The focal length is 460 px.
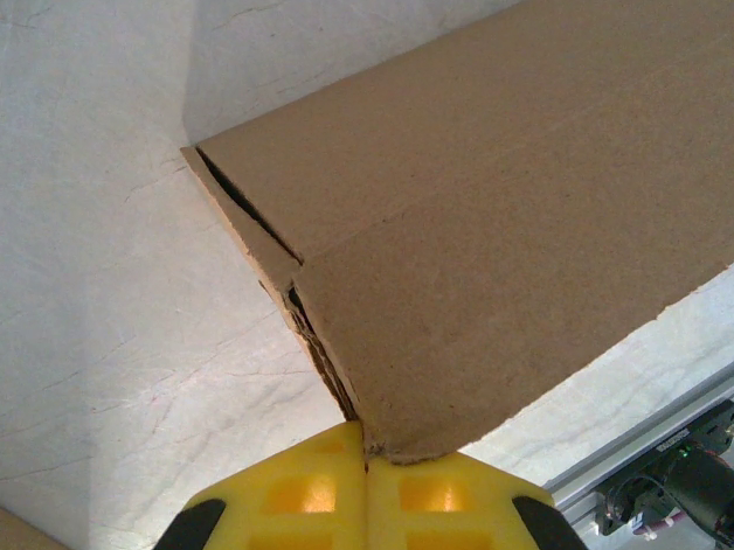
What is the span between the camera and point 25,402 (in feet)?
0.63

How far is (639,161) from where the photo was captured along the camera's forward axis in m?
0.12

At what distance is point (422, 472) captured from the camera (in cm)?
7.1

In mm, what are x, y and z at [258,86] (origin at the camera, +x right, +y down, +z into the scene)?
(-45, -78, 190)

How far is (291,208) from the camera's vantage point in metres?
0.12

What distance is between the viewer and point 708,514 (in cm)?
41.4

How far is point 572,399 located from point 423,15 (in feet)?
0.99

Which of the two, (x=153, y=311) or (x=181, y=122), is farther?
(x=153, y=311)

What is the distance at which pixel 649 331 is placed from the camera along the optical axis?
1.253 feet

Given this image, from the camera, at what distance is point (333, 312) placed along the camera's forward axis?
0.309 feet

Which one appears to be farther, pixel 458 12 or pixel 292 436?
pixel 292 436

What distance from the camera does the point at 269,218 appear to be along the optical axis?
0.377 feet

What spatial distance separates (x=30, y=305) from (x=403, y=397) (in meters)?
0.17

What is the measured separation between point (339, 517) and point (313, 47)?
0.614 ft

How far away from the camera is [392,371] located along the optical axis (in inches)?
3.42

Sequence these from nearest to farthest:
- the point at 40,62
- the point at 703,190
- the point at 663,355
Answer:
the point at 703,190
the point at 40,62
the point at 663,355

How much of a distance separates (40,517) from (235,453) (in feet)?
0.30

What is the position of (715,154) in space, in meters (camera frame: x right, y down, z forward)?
(0.088, -0.031, 0.116)

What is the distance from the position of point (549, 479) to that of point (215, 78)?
398 millimetres

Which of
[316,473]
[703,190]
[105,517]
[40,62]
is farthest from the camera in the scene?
[105,517]

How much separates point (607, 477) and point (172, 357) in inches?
16.42

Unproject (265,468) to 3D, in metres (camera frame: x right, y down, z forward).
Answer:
(-0.016, 0.030, 0.071)

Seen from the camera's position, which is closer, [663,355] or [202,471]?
[202,471]
